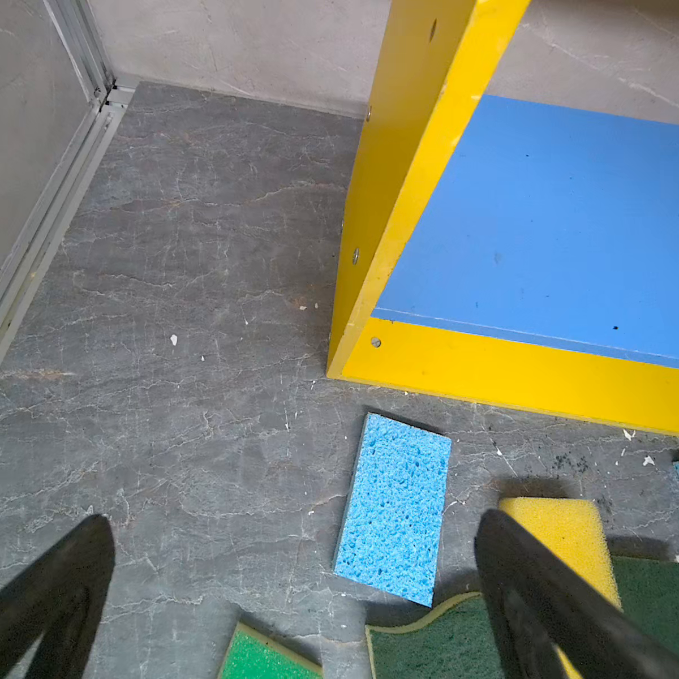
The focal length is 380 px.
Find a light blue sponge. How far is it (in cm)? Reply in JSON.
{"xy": [386, 555], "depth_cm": 29.8}
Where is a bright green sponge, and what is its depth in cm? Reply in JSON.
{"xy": [258, 658], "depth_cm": 26.2}
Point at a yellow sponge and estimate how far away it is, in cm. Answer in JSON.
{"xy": [563, 524], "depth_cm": 30.0}
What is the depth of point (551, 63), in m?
0.44
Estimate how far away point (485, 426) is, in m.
0.35
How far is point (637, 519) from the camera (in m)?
0.33
